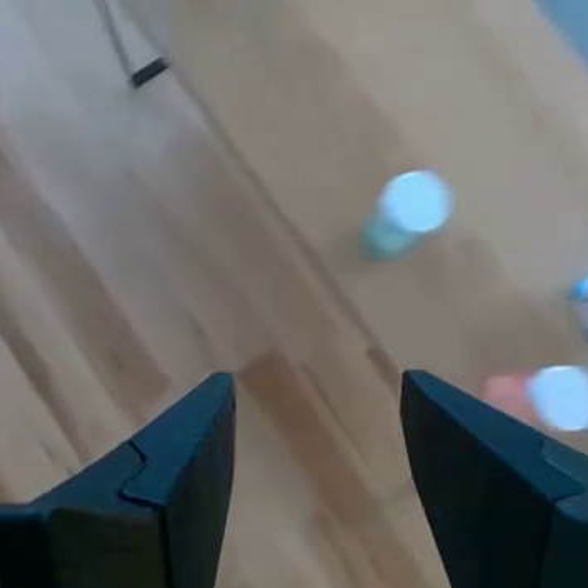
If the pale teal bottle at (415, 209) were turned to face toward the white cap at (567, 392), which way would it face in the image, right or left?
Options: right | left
right
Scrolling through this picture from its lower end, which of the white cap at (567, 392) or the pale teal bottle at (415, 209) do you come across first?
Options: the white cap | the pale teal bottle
the white cap
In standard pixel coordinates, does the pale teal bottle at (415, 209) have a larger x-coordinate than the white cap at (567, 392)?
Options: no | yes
no
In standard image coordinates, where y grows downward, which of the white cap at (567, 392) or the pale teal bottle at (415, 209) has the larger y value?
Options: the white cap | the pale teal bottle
the white cap
